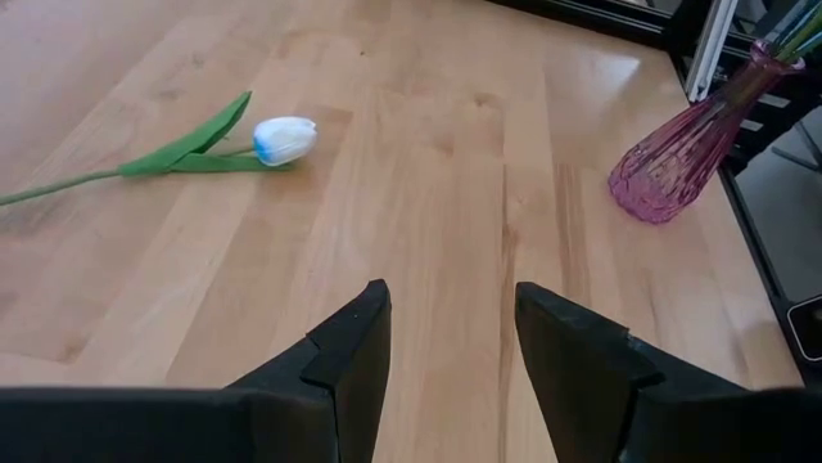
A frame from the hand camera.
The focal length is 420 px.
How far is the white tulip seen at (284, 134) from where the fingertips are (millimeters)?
233
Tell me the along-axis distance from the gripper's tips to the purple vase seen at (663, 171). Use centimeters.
24.0
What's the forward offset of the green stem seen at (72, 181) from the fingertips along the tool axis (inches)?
6.8
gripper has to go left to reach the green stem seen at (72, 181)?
yes
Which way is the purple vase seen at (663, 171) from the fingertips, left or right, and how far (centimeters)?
right 19.3
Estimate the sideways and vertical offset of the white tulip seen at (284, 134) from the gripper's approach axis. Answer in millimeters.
left 104 and up 23
